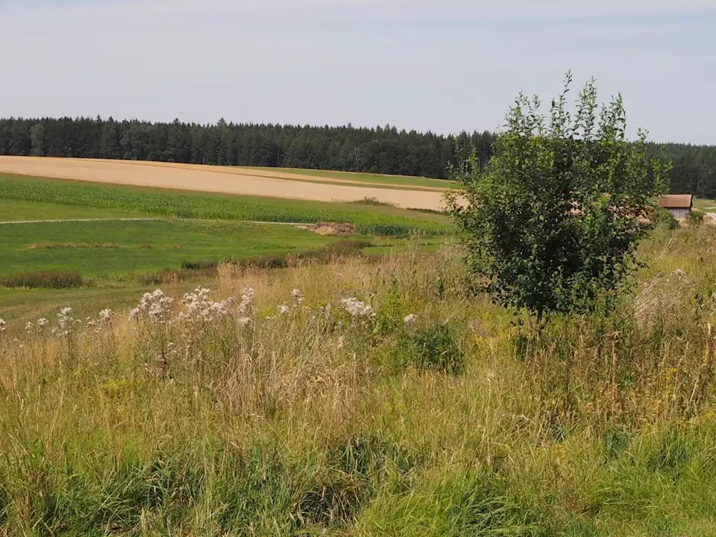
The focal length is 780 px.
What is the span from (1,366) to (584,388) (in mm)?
5767

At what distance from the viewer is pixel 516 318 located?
11.4m

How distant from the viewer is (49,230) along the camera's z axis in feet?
155

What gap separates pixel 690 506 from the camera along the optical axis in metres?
5.28

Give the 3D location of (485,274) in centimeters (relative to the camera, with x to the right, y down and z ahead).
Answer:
(149, 7, 900)

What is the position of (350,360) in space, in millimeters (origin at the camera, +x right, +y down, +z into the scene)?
(-80, 974, 8255)

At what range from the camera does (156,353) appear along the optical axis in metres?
7.92

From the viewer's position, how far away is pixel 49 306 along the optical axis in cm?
2339

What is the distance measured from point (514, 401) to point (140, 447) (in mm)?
3109

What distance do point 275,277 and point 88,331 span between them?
853 cm

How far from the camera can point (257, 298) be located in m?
15.0

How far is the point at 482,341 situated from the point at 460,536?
476cm

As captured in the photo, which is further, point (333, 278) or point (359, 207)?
point (359, 207)

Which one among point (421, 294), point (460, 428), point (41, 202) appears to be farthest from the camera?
point (41, 202)

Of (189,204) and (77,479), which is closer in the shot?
(77,479)

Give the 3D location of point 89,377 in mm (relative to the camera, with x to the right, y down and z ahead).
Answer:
(-2668, 1087, 7929)

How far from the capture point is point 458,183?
30.6 feet

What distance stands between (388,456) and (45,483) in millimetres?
2281

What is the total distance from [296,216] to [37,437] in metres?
58.3

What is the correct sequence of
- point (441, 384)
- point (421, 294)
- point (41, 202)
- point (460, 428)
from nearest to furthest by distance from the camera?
point (460, 428), point (441, 384), point (421, 294), point (41, 202)

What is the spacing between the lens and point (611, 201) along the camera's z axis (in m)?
8.24

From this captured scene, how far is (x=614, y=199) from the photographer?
8.24 metres

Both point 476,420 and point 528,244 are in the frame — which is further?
point 528,244
